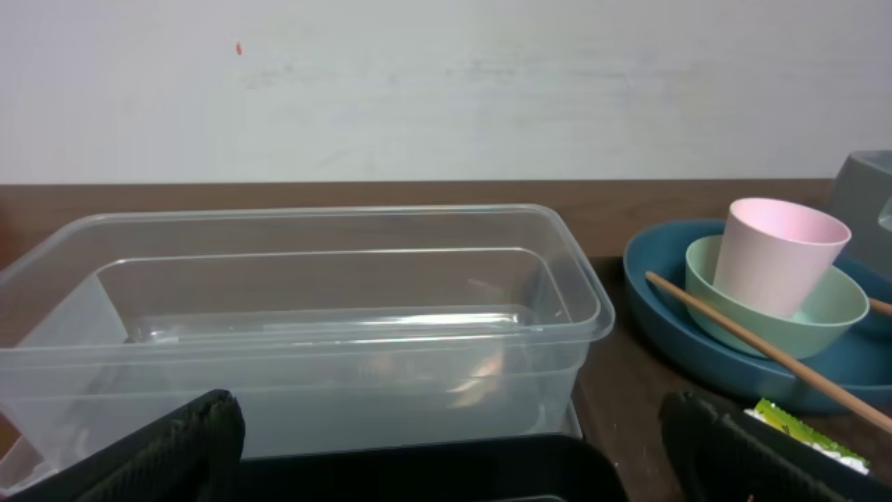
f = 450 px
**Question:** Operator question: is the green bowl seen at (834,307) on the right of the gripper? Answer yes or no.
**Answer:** Yes

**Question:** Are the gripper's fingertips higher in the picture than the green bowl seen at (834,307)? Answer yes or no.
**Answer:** No.

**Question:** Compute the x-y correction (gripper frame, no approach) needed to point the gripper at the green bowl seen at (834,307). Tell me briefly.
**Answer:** Move 284 millimeters to the right and 110 millimeters down.

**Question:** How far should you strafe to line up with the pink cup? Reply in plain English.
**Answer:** 220 millimeters to the right to line up with the pink cup.

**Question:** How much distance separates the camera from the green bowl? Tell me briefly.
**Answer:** The camera is 330 millimeters from the green bowl.

